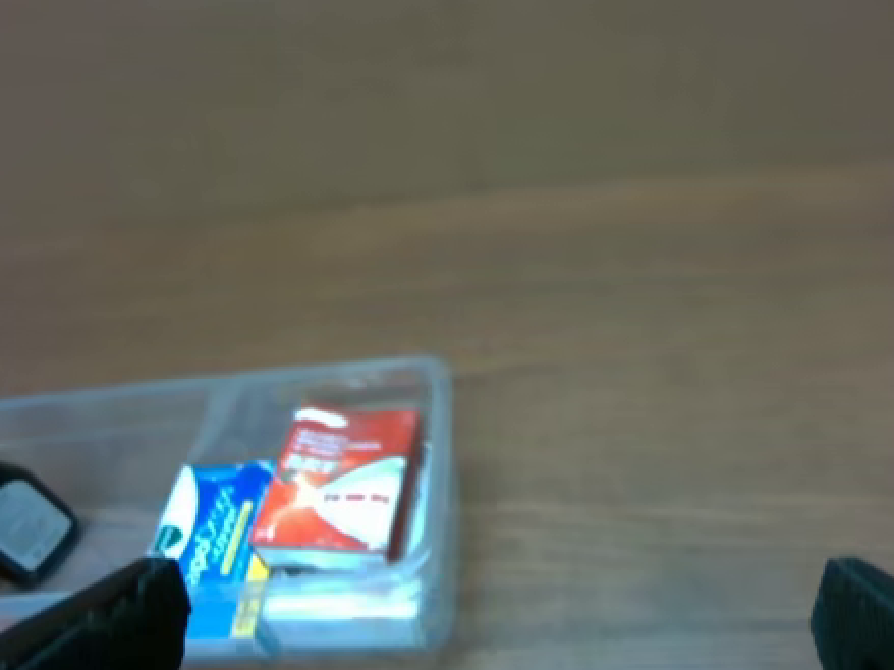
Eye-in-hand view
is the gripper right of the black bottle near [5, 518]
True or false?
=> true
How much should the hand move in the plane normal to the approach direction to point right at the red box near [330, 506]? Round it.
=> To line the gripper up with the red box near [330, 506] in its own frame, it should move 8 centimetres to the left and 14 centimetres down.
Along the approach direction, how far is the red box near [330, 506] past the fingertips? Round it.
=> 19 centimetres more.
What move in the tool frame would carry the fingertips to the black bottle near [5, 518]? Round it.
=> You'd move 28 centimetres to the left, 18 centimetres down and 23 centimetres forward.
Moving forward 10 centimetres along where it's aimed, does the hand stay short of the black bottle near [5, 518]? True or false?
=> true
